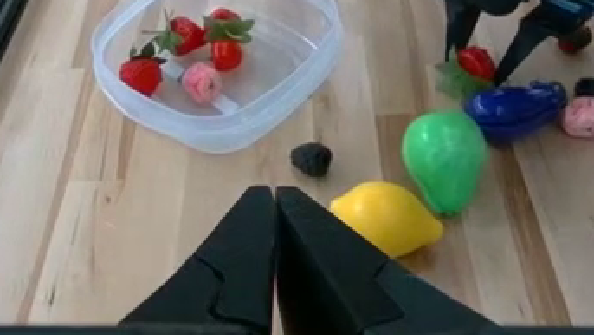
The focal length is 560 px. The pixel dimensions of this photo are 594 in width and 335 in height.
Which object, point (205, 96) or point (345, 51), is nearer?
point (205, 96)

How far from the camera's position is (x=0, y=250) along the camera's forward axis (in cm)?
36.9

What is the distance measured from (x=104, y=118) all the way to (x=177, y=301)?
15.91 inches

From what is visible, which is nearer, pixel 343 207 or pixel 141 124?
pixel 343 207

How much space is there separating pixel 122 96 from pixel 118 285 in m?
0.146

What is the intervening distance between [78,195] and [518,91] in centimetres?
31.4

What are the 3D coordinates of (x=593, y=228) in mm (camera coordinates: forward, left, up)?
(365, -178, -36)

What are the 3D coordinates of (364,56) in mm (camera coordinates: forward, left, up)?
(464, -54, 91)

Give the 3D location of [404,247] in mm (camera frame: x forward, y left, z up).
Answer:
(342, -61, -46)

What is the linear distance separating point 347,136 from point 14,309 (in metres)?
0.253

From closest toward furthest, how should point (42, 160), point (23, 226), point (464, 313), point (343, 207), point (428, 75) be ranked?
1. point (464, 313)
2. point (343, 207)
3. point (23, 226)
4. point (42, 160)
5. point (428, 75)

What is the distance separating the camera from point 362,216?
33.6 centimetres

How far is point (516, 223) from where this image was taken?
0.370 meters

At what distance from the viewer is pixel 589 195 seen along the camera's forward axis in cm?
37.9

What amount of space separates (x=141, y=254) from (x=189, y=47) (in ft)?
0.613

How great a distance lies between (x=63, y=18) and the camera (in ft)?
1.698

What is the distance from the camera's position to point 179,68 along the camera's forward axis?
462 millimetres

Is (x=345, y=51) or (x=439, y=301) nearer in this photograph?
(x=439, y=301)

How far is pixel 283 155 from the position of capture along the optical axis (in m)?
0.408

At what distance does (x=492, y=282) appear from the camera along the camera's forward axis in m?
0.347

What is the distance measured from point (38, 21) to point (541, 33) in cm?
43.8

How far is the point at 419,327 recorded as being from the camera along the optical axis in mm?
61

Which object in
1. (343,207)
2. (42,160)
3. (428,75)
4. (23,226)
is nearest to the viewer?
(343,207)
